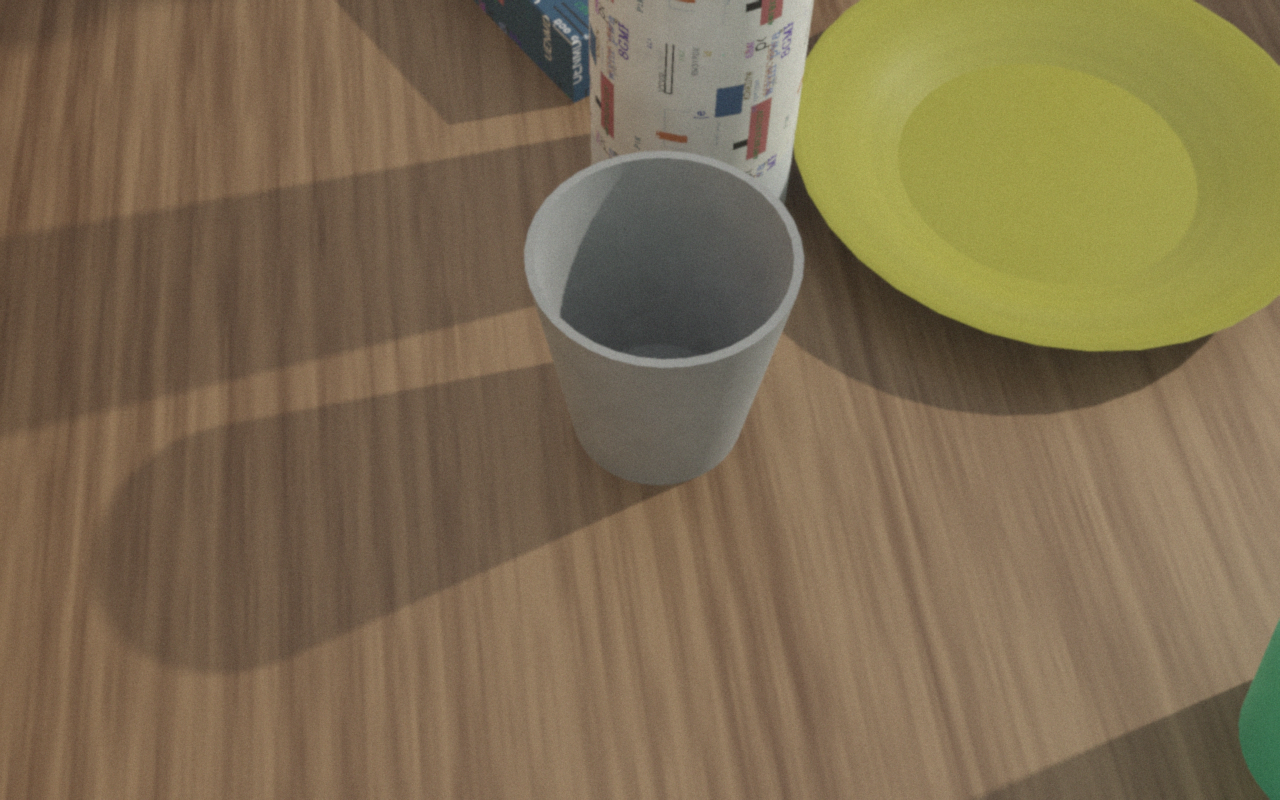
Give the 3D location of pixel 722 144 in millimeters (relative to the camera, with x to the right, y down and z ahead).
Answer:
(28, -88, 529)

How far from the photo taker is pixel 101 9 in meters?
0.66

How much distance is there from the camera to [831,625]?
497 mm

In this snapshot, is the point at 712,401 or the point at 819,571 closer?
the point at 712,401

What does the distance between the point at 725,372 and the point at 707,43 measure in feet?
0.36

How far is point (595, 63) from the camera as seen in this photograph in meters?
0.53

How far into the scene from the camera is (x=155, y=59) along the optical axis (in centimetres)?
63.8

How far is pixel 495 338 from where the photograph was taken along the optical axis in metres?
0.56

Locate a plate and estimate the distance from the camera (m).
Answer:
[1051,163], 0.607 m

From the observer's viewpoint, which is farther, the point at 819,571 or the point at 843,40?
the point at 843,40

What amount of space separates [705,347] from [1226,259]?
19.9 cm

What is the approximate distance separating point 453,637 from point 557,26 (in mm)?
251

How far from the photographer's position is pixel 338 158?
609 millimetres

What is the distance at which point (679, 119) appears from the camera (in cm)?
51.9

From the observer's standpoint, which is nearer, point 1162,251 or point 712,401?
point 712,401

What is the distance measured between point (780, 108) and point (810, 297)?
77 millimetres

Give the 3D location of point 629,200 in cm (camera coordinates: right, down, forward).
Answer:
(-0.3, -6.5, 50.4)

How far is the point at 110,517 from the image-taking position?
516mm
